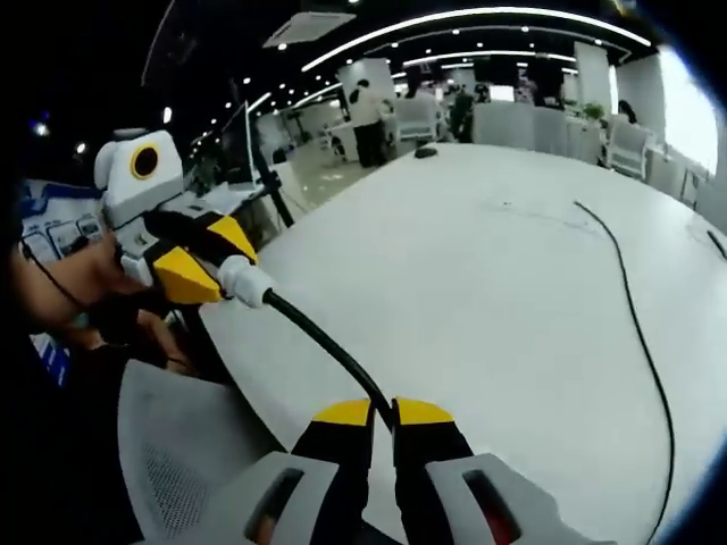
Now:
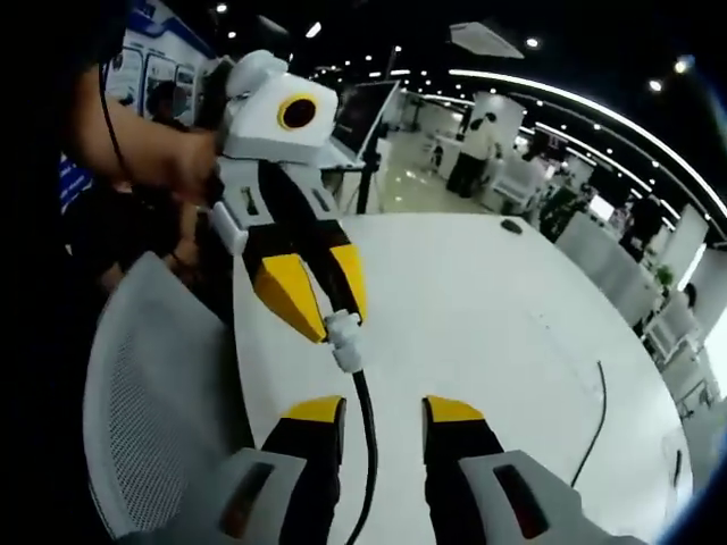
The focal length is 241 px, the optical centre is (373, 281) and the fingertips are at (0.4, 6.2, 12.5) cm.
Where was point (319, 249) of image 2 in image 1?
[199, 235]
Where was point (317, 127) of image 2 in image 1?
[167, 162]
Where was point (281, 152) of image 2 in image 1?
[152, 197]
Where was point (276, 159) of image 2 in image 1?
[153, 205]
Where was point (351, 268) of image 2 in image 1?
[229, 230]
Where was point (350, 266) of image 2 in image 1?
[228, 229]
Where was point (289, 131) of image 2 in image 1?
[147, 178]
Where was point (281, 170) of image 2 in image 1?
[160, 210]
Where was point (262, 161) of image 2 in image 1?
[145, 213]
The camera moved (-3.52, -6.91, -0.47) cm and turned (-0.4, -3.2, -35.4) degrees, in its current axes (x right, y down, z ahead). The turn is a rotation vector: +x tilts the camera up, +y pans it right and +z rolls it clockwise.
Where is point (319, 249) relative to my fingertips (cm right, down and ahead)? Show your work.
Match in image 1: (199, 235)
Lens distortion: too large to triangulate
Depth by eye ≈ 14.7 cm
Right of the camera = (x − centre x) × depth ÷ focal length = (319 − 373) × 14.7 ÷ 241 = -3.3 cm
Down from the camera = (y − centre y) × depth ÷ focal length = (249 − 281) × 14.7 ÷ 241 = -2.0 cm
Offset = (right, down, depth) − fingertips = (-3.3, -2.0, 14.7) − (0.4, 6.2, 12.5) = (-3.7, -8.2, 2.2) cm
Is that point where the fingertips would close? no
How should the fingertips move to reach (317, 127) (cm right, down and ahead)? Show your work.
Match in image 1: (167, 162)
Lens distortion: too large to triangulate
Depth by eye ≈ 14.4 cm
Right of the camera ≈ -4.1 cm
Down from the camera ≈ -11.1 cm
Offset = (right, down, depth) − fingertips = (-4.1, -11.1, 14.4) − (0.4, 6.2, 12.5) = (-4.5, -17.3, 1.9) cm
Is that point where the fingertips would close? no
